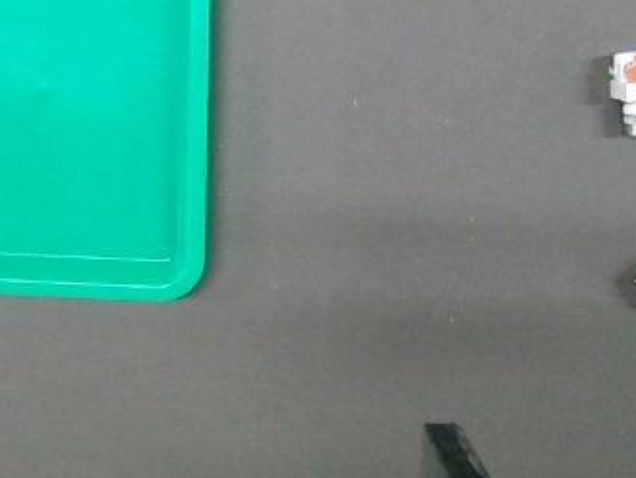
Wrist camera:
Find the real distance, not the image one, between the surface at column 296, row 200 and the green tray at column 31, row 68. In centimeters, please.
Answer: Best guess: 23.0 cm.
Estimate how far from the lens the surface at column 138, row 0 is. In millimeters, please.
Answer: Approximately 544 mm.
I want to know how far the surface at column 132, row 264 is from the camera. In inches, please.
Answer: Estimated at 23.6 in.
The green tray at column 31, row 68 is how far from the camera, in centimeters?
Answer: Maybe 55.4 cm.
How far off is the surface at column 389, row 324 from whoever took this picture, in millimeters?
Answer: It's about 633 mm away.
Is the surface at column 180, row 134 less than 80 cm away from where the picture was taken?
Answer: Yes.
